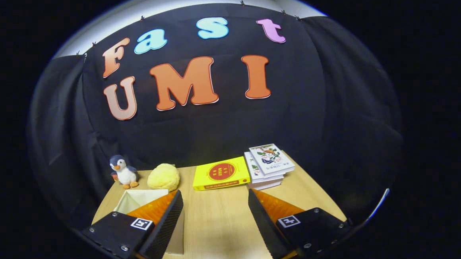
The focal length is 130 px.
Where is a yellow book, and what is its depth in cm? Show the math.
Location: (223, 174)
Opposite edges: (193, 180), (247, 169)
Size in the image = √((247 - 193)² + (180 - 169)²) = 55 px
Real size ≈ 26.2 cm
Distance = focal length · real size / size in the image = 130 · 26.2 / 55 = 61.9 cm
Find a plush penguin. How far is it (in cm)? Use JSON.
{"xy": [125, 172], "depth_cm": 59.2}
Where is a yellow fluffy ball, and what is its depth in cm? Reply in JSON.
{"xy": [164, 174], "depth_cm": 55.1}
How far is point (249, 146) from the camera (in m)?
0.836
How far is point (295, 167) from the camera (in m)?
0.608
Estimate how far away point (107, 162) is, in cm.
84.3
